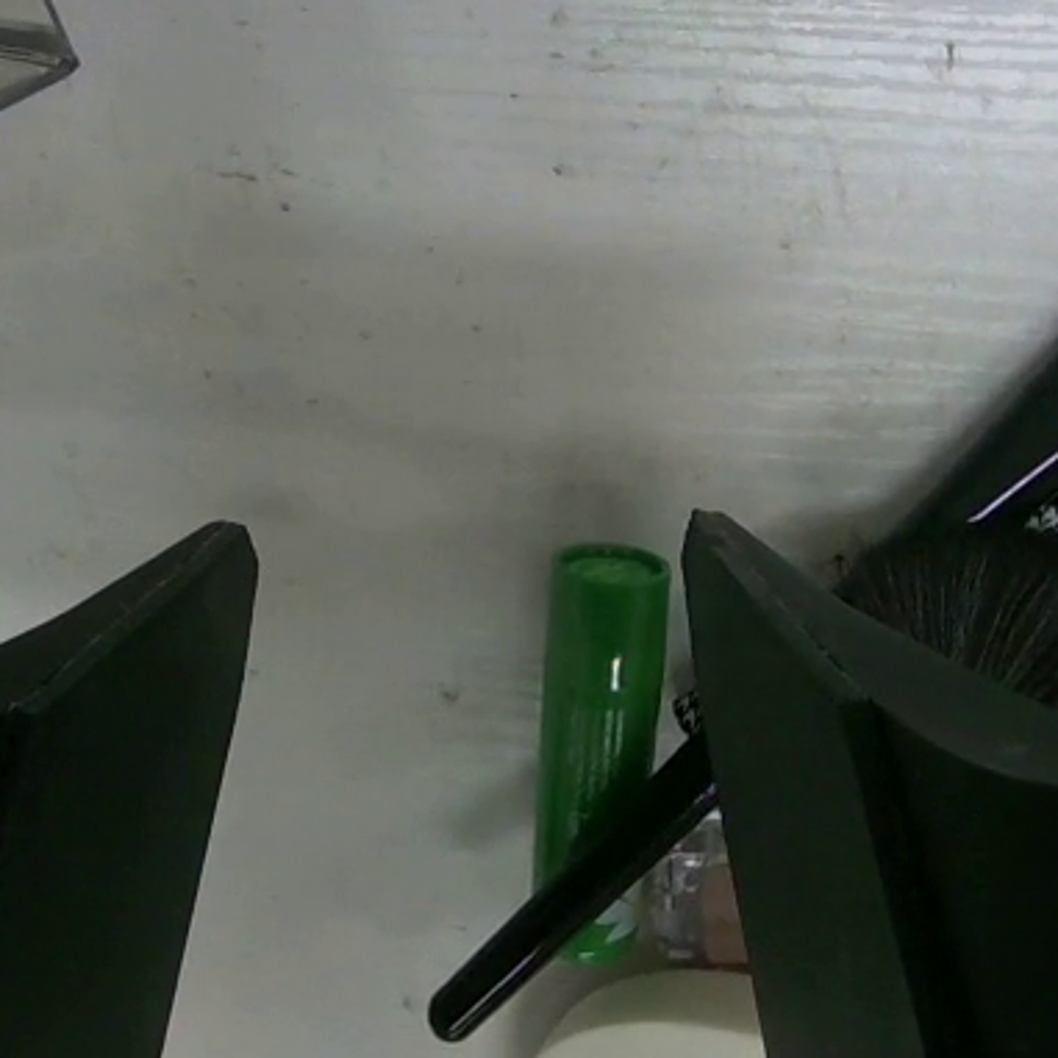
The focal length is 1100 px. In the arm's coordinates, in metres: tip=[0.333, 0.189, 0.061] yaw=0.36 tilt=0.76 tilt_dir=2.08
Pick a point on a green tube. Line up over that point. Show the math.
Green tube: pixel (606, 592)
Spot straight below the gripper: (503, 490)
Offset right in the picture ≈ 0.018 m
Offset up in the picture ≈ -0.012 m
Picture right, in the arm's axes = (cos(yaw), sin(yaw)) = (cos(0.36), sin(0.36)) = (0.936, 0.352)
Picture up, in the arm's axes = (-sin(yaw), cos(yaw)) = (-0.352, 0.936)
Move = offset right × picture right + offset up × picture up = 0.018 × (0.936, 0.352) + (-0.012) × (-0.352, 0.936) = (0.021, -0.005) m
Goal = tip + move = (0.333, 0.189) + (0.021, -0.005) = (0.354, 0.184) m
Distance to move = √(0.021² + (-0.005)²) = 0.022 m
Lined up to begin with (within 0.02 m)? 0.022 ≥ 0.02, so no
